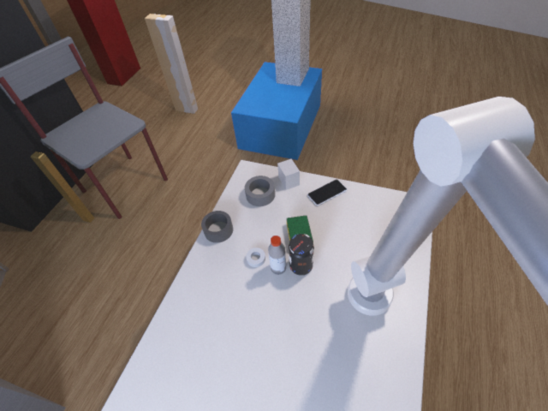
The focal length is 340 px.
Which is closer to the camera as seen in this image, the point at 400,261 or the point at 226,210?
the point at 400,261

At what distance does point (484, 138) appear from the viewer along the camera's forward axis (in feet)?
1.37

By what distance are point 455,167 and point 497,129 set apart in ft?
0.21

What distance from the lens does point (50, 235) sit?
2053 millimetres

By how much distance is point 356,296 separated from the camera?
38.50 inches

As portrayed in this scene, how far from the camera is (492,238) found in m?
1.86

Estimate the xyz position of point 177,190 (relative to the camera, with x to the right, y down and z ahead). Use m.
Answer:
(-0.624, -0.097, 2.220)

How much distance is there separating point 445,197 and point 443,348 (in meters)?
1.29

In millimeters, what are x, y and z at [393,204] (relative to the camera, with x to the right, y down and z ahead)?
(426, -5, 1223)

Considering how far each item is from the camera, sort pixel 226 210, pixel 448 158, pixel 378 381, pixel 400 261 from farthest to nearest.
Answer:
pixel 226 210 > pixel 378 381 > pixel 400 261 > pixel 448 158

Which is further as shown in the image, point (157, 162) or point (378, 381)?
point (157, 162)

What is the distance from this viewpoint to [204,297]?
1041 millimetres

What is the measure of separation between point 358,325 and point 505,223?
25.54 inches

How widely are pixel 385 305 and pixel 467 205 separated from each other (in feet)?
4.47

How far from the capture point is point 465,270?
1.75 meters

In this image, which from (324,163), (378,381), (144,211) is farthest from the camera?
(324,163)

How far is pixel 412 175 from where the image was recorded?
2.18 metres

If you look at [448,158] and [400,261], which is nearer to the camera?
[448,158]

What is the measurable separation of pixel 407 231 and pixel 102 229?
1915 millimetres

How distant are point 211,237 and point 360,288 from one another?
1.666ft

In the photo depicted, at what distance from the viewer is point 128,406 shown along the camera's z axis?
34.18 inches

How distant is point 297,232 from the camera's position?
3.697ft

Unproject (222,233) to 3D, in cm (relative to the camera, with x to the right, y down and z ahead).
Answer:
(-17.1, 9.2, 113.0)
